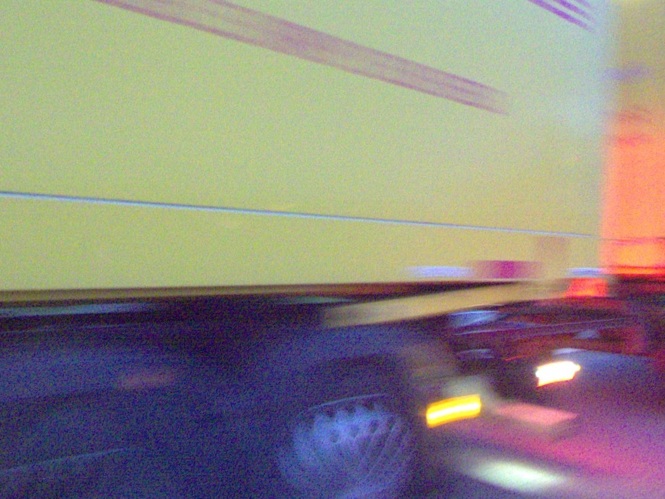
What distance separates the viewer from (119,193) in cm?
212

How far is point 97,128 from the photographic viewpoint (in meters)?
2.05

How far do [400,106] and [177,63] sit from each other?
3.88ft

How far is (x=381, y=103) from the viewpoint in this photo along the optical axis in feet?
9.68

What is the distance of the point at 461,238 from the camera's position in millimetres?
3399

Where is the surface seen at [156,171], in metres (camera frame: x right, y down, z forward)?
(-0.62, -0.26, 2.21)

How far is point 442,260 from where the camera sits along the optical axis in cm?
328

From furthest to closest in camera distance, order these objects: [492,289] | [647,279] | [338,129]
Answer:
[647,279], [492,289], [338,129]

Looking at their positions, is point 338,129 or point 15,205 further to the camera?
point 338,129

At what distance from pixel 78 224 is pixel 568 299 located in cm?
332

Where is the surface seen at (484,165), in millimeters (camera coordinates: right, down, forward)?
(836, -444, 3505)

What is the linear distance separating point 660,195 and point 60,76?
555 cm

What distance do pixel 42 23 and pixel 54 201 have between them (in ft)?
1.74

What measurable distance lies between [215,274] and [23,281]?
685 millimetres

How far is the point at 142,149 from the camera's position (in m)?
2.17

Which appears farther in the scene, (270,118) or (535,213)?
(535,213)

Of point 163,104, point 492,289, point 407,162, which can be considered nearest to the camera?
point 163,104

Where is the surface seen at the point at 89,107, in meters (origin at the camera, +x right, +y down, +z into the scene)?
(-0.79, -0.44, 2.03)

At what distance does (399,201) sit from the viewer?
3081 millimetres

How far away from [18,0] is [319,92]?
1212 millimetres

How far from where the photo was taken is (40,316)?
8.22 ft

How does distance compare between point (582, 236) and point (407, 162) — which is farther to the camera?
point (582, 236)

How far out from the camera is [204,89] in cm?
234
